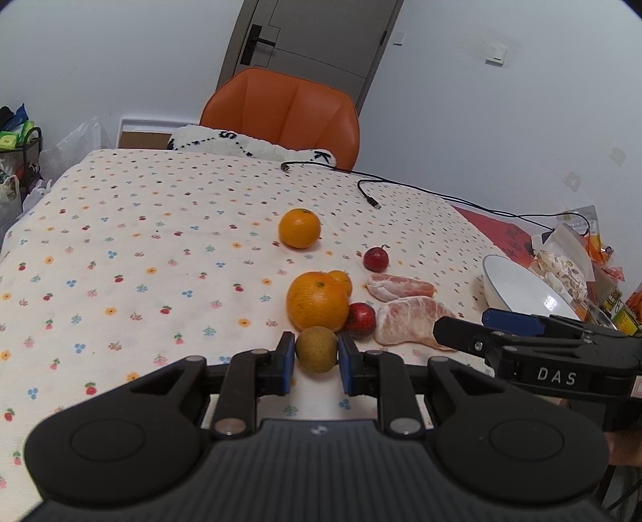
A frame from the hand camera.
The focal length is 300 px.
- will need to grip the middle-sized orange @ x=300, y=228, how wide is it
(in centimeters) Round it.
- 4 cm
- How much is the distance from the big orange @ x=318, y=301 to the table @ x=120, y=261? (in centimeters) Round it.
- 15 cm
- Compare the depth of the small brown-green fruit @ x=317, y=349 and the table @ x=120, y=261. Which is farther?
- the table
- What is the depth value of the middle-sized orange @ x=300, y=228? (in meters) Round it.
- 0.26 m
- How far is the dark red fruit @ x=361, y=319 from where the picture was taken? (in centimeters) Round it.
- 20 cm
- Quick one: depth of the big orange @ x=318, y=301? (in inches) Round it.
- 7 in
